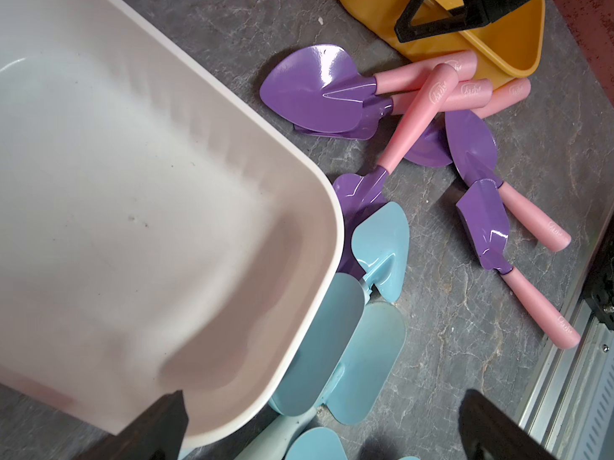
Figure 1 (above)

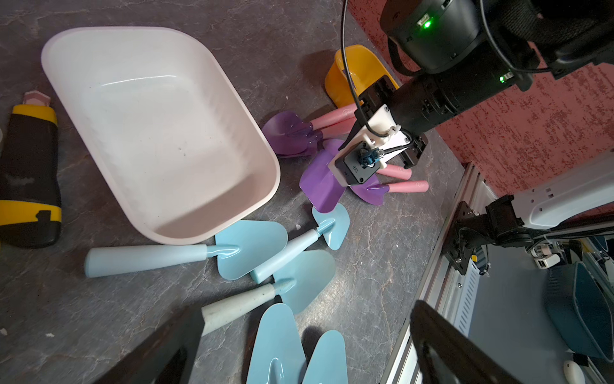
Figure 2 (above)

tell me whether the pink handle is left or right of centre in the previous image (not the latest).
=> right
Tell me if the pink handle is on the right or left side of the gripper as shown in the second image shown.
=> right
